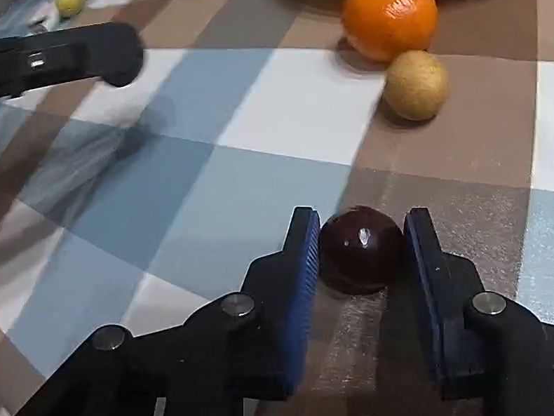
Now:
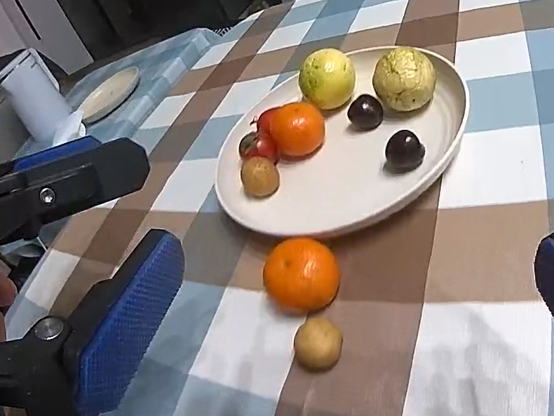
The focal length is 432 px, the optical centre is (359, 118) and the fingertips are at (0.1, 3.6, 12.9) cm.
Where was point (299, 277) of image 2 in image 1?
[397, 4]
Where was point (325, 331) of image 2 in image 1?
[431, 63]
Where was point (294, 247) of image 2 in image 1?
out of view
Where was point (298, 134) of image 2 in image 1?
out of view
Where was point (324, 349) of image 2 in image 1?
[433, 79]
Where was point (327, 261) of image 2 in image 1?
out of view
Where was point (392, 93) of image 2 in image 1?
out of view
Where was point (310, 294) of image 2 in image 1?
[408, 26]
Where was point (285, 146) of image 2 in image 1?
out of view
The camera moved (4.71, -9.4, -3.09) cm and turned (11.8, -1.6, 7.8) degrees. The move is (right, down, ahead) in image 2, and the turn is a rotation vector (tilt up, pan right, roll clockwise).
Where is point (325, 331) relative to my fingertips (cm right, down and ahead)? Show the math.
Same point in image 1: (431, 63)
Lens distortion: too large to triangulate
Estimated depth ≈ 18.8 cm
Right of the camera ≈ -1.6 cm
Down from the camera ≈ 10.2 cm
From the fingertips = (right, down, depth) − fingertips = (-1.6, 10.2, 18.8) − (0.1, 3.6, 12.9) = (-1.7, 6.6, 5.9) cm
Is that point where the fingertips would close? no
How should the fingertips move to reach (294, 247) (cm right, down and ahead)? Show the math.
Same point in image 1: out of view, so can't triangulate
Estimated depth ≈ 21.9 cm
Right of the camera ≈ -3.4 cm
Down from the camera ≈ 6.8 cm
From the fingertips = (right, down, depth) − fingertips = (-3.4, 6.8, 21.9) − (0.1, 3.6, 12.9) = (-3.5, 3.2, 9.0) cm
Is that point where the fingertips would close? no
